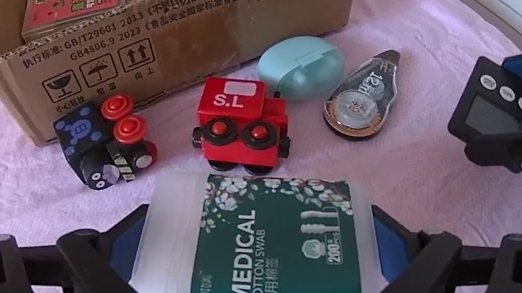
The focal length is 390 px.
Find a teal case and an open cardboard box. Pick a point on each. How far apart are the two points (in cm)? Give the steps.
Teal case: at (299, 73), depth ≈ 24.1 cm
Open cardboard box: at (181, 44), depth ≈ 23.0 cm
Difference across the image ≈ 7.4 cm
Depth difference = 24.1 - 23.0 = 1.1 cm
Total distance = √(difference across the image² + depth difference²) = √(7.4² + 1.1²) = 7.5 cm
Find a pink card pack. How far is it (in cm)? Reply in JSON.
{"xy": [74, 3], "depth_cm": 27.8}
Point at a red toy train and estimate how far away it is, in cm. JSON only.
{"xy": [241, 122], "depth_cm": 21.1}
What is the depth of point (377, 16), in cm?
31.7
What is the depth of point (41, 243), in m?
0.19
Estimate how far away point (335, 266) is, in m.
0.12
